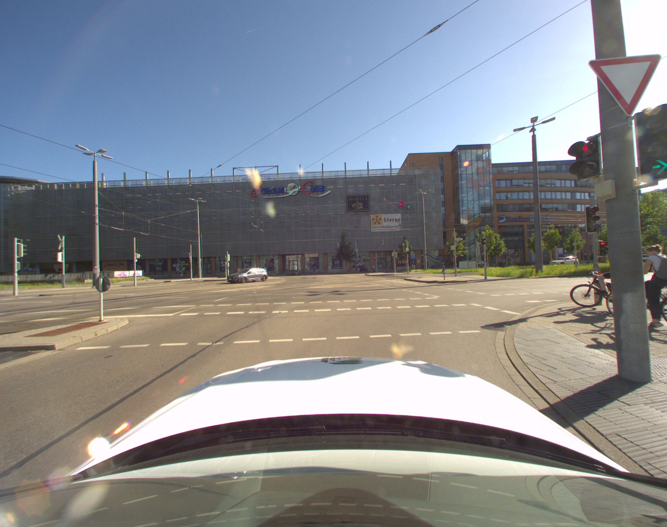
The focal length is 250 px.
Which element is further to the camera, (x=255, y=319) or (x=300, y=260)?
(x=300, y=260)

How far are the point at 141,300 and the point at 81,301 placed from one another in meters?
3.36

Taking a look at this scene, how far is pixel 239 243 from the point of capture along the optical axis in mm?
58452

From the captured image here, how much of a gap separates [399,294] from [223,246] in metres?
55.7

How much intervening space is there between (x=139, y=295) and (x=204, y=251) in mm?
49147

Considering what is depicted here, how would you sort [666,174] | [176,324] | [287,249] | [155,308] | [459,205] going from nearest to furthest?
[666,174] → [176,324] → [155,308] → [287,249] → [459,205]

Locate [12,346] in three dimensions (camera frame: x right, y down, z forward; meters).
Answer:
(-5.97, 1.52, 4.58)

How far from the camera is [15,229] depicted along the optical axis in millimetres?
60040

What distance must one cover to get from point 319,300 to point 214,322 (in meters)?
4.46

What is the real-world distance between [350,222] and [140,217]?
49.4m

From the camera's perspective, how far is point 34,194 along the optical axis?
59874mm

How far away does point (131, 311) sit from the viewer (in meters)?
8.53

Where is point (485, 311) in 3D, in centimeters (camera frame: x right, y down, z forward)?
(451, 148, 762)

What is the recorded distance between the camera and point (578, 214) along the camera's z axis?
6478cm

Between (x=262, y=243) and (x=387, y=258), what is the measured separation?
97.7ft

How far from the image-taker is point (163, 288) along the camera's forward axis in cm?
1915

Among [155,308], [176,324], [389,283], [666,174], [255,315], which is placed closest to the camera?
[666,174]

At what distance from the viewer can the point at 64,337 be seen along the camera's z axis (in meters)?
4.98

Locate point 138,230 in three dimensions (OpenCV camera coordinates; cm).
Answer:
(-4761, -734, 5940)

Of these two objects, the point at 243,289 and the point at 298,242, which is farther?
the point at 298,242

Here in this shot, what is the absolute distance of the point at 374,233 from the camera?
57513 mm

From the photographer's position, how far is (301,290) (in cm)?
1413
